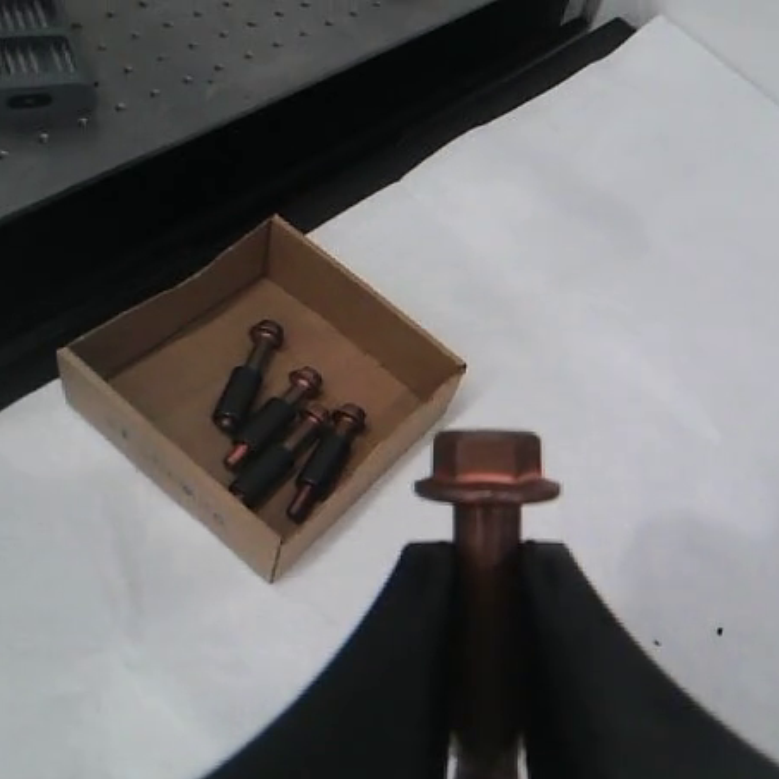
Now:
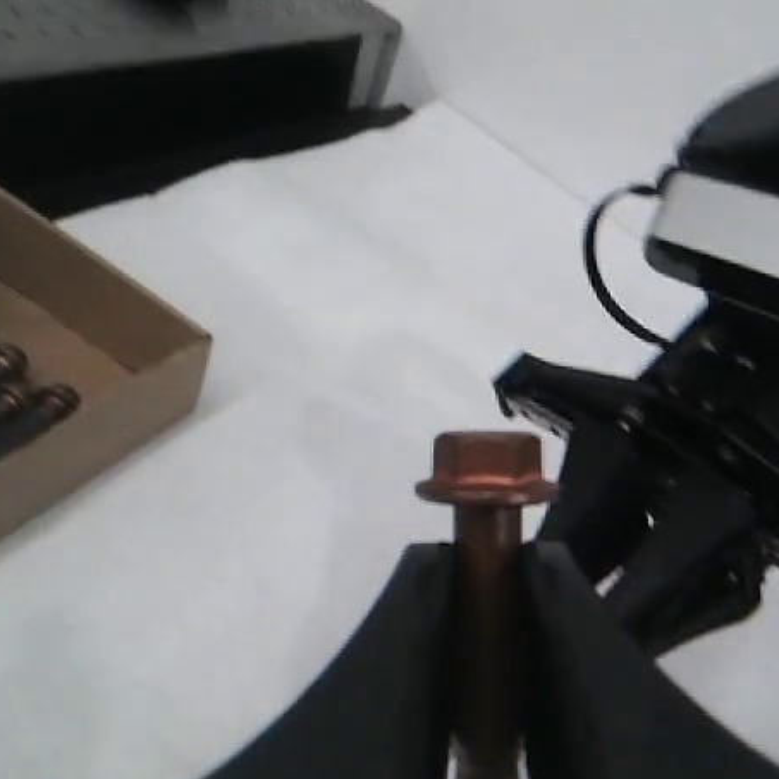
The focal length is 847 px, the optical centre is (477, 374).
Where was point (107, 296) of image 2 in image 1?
[379, 324]
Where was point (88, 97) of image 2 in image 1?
[341, 86]
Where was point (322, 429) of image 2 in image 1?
[551, 428]
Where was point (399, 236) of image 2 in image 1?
[618, 201]
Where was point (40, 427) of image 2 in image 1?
[338, 445]
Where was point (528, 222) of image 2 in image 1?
[748, 165]
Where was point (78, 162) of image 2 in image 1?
[333, 147]
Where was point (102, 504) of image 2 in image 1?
[386, 508]
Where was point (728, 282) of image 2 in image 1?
moved
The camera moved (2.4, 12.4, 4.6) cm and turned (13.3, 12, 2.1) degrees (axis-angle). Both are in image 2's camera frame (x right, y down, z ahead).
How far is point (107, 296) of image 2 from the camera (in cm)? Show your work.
Match in image 1: (379, 324)
Lens distortion: small
Corrected for the turn = (379, 324) rotated by (-13.3, -12, -2.1) degrees = (190, 533)
Shift in y = 533 − 296 = 237 px
Pixels from centre = 533 − 374 = 159 px
Depth = (focal length × move down − pixels from centre × move ahead) / shift = (847 × 12.4 − 159 × 4.6) / 237 = (10502.8 − 731.4) / 237 = 9771.4 / 237 = 41.2 cm
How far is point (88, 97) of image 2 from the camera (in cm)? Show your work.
Match in image 1: (341, 86)
Lens distortion: small
Corrected for the turn = (341, 86) rotated by (-13.3, -12, -2.1) degrees = (154, 292)
Shift in y = 292 − 97 = 195 px
Pixels from centre = 292 − 374 = -82 px
Depth = (focal length × move down − pixels from centre × move ahead) / shift = (847 × 12.4 − (-82) × 4.6) / 195 = (10502.8 − (-377.2)) / 195 = 10880 / 195 = 55.8 cm
